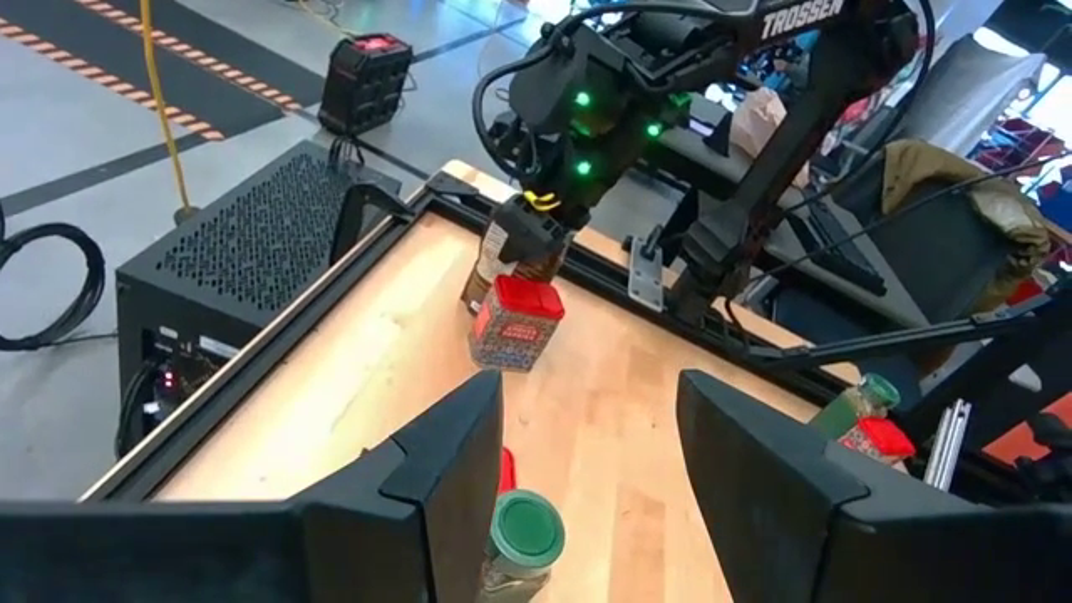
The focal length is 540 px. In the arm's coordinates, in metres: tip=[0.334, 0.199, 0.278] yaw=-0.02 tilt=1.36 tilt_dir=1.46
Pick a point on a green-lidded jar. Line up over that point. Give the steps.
Green-lidded jar: pixel (526, 541)
Going straight down, the gripper lands: below the image
Error right in the image ≈ 0.051 m
Error up in the image ≈ 0.086 m
Image right, in the arm's axes = (cos(yaw), sin(yaw)) = (cos(-0.02), sin(-0.02)) = (1.000, -0.020)
Image up, in the arm's axes = (-sin(yaw), cos(yaw)) = (0.020, 1.000)
Move = error right × image right + error up × image up = 0.051 × (1.000, -0.020) + 0.086 × (0.020, 1.000) = (0.053, 0.085) m
Goal = tip + move = (0.334, 0.199) + (0.053, 0.085) = (0.387, 0.284) m
Length of the move = √(0.053² + 0.085²) = 0.100 m
Lined up before moving (within 0.02 m)? 0.100 ≥ 0.02, so no
